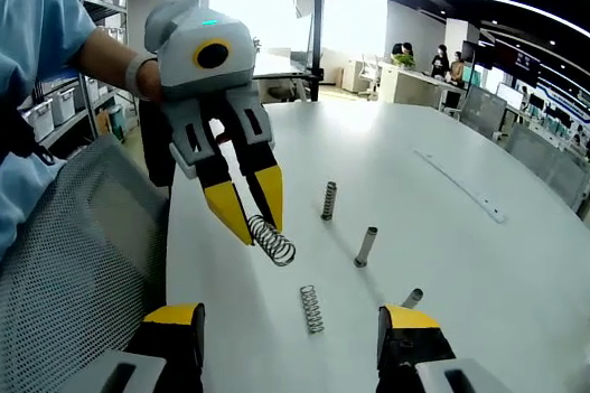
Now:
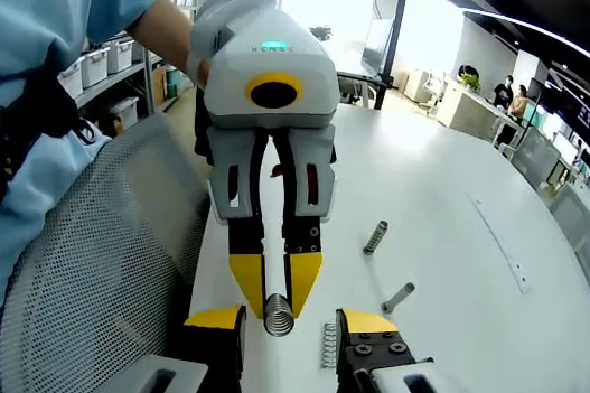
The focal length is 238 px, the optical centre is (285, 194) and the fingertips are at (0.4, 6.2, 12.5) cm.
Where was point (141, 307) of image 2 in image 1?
[117, 315]
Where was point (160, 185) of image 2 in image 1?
[119, 201]
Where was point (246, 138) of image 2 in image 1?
[193, 103]
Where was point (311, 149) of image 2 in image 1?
[245, 100]
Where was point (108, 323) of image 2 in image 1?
[87, 332]
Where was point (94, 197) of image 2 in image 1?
[60, 212]
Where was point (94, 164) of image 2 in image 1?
[56, 182]
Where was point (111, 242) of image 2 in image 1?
[81, 256]
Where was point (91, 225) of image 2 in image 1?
[60, 238]
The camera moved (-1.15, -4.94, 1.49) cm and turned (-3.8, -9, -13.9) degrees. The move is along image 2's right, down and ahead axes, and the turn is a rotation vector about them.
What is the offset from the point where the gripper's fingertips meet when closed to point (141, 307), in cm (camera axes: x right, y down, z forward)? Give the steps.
In image 1: (117, 315)
Lens distortion: too large to triangulate
Depth by eye ≈ 20.6 cm
Right of the camera ≈ -15.8 cm
Down from the camera ≈ 12.4 cm
Offset = (right, down, depth) − fingertips = (-15.8, 12.4, 20.6) − (0.4, 6.2, 12.5) = (-16.2, 6.2, 8.1) cm
Between the fingers? no
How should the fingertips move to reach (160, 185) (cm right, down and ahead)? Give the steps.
In image 1: (119, 201)
Lens distortion: too large to triangulate
Depth by eye ≈ 29.3 cm
Right of the camera ≈ -17.0 cm
Down from the camera ≈ -1.3 cm
Offset = (right, down, depth) − fingertips = (-17.0, -1.3, 29.3) − (0.4, 6.2, 12.5) = (-17.4, -7.5, 16.8) cm
Between the fingers? no
